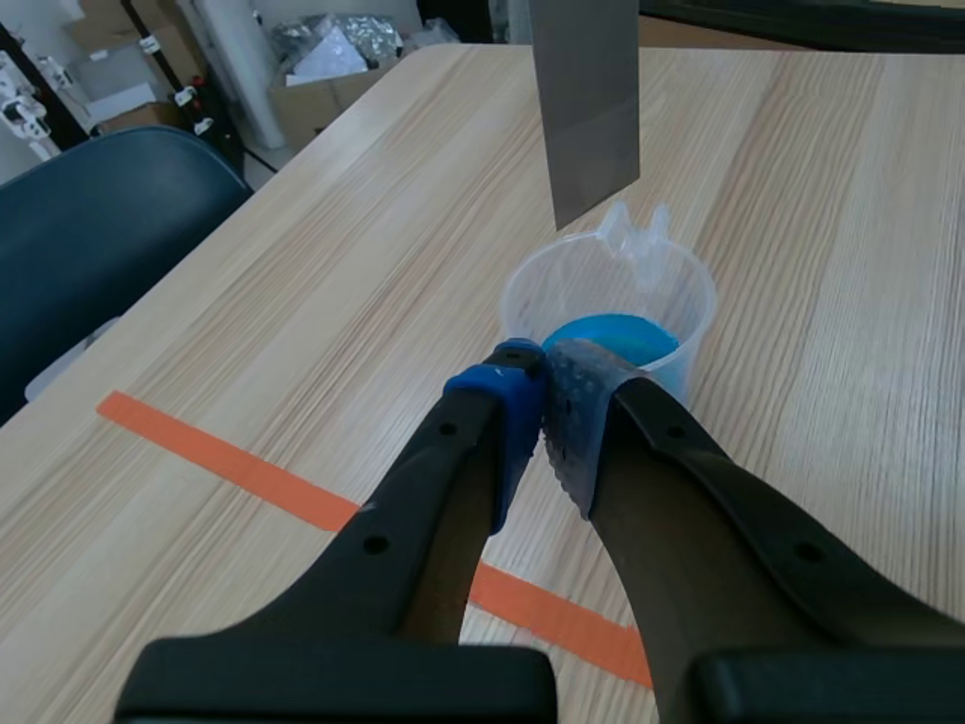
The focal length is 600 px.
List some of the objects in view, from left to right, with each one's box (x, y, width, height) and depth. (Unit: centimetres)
- dark blue chair: [0, 127, 252, 298], 53.2 cm
- orange tape strip: [98, 392, 553, 296], 24.9 cm
- cardboard box: [98, 103, 89, 30], 194.6 cm
- cardboard box: [268, 68, 121, 84], 219.1 cm
- silver plastic bag: [268, 14, 135, 55], 222.4 cm
- clear plastic cup: [501, 202, 215, 202], 30.1 cm
- gray metal blade: [529, 0, 110, 229], 18.2 cm
- cardboard box: [638, 17, 166, 33], 73.6 cm

